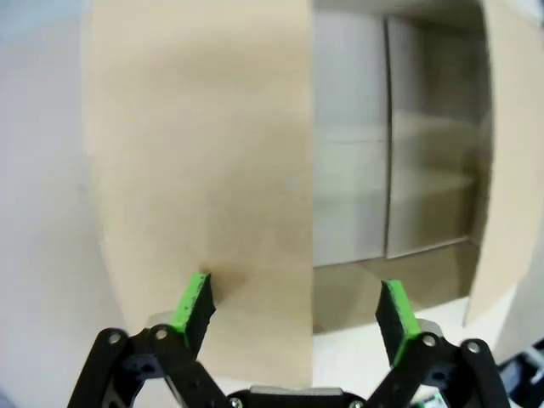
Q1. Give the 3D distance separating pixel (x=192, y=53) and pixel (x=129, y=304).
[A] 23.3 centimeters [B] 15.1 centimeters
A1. [B]

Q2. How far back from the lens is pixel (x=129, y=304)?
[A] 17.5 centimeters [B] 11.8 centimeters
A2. [A]

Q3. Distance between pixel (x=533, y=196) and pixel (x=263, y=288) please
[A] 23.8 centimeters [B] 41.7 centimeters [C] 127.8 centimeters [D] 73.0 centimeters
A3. [A]

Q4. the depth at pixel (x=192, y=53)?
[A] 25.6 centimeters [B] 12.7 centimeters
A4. [B]

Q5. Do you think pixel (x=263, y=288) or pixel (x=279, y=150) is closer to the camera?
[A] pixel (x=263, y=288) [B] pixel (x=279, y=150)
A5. [B]

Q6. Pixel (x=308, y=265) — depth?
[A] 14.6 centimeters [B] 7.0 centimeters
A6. [A]

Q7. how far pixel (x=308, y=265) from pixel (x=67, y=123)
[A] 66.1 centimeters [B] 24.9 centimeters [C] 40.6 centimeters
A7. [B]

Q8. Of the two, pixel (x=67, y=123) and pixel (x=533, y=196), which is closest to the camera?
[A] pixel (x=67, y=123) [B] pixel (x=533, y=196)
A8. [B]

